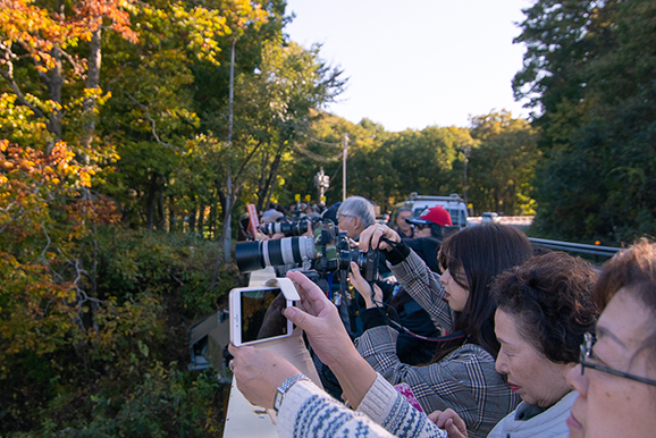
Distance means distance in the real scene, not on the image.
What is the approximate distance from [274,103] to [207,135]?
479 cm

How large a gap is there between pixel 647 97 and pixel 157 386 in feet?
53.8

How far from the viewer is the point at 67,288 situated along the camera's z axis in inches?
258

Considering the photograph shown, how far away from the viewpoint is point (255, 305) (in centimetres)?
152

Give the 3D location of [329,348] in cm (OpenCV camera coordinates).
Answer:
(0, 35, 140)

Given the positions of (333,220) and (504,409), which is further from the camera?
(333,220)

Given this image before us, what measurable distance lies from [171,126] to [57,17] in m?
3.08

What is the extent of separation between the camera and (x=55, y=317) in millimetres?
6768

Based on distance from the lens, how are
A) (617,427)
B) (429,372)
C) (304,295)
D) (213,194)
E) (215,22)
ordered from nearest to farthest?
(617,427) < (304,295) < (429,372) < (215,22) < (213,194)

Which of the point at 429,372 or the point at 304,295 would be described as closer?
the point at 304,295

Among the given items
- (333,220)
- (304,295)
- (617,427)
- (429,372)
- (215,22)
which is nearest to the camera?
(617,427)

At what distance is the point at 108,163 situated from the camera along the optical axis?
1025 cm

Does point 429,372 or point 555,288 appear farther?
point 429,372

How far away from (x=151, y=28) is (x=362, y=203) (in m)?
7.31

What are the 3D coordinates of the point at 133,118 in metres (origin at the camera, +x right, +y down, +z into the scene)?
(-4.29, -2.20, 11.07)

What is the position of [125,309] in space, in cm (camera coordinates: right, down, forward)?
(-300, 133, 732)

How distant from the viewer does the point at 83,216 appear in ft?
23.1

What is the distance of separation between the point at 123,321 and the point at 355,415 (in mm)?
7034

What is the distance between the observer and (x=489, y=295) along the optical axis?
2244 mm

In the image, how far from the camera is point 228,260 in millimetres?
10325

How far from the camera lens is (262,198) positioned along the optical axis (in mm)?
22101

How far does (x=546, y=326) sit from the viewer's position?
1.72 m

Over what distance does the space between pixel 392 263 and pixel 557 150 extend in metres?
21.9
